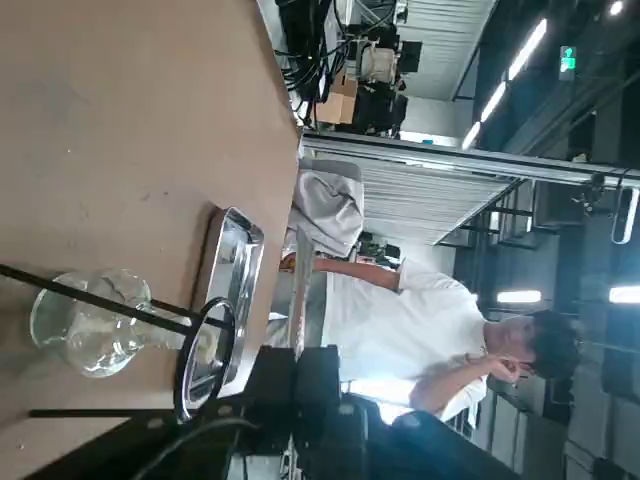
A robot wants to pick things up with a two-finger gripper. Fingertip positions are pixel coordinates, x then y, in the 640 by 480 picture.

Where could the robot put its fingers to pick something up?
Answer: [[29, 416], [103, 402]]

